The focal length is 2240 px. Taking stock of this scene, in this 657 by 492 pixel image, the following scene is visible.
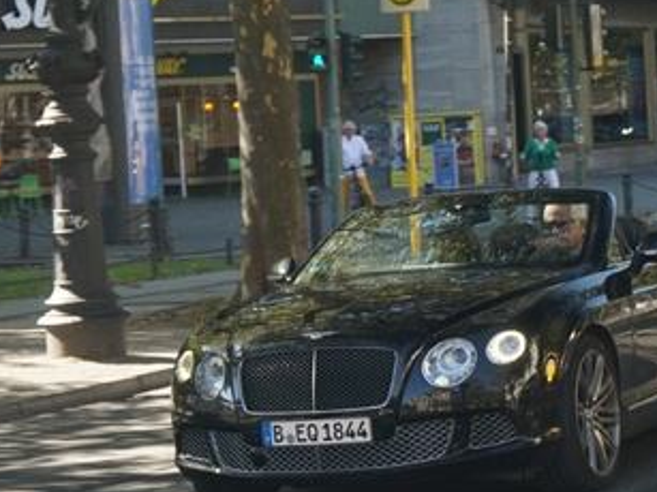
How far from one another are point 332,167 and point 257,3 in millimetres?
7528

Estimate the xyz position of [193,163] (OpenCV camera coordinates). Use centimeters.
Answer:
(-329, -201, 5484)

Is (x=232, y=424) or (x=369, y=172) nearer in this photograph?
(x=232, y=424)

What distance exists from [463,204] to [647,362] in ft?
4.34

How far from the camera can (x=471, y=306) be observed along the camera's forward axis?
958 centimetres

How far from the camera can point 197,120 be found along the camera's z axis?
54.9 metres

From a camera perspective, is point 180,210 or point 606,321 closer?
point 606,321

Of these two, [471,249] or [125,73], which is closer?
[471,249]

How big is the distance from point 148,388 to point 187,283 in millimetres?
8738

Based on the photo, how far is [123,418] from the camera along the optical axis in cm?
1446

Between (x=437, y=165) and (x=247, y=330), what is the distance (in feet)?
113

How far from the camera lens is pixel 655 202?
133 ft

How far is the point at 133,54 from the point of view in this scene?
33.2m

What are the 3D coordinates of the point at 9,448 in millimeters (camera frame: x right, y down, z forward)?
(-1890, 1200, 13316)

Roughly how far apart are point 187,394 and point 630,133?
51.7 metres

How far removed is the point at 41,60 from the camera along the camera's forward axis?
17.3m

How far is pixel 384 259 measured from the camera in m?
10.9

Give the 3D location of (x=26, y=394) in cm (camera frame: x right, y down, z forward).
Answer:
(-205, 101, 1526)

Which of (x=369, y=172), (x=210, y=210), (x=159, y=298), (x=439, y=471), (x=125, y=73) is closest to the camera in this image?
(x=439, y=471)

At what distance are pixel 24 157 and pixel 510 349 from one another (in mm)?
42601

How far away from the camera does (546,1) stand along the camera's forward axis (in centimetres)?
5581

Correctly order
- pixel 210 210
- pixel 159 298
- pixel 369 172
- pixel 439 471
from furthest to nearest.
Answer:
pixel 369 172 → pixel 210 210 → pixel 159 298 → pixel 439 471

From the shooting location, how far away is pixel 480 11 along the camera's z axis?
54929mm
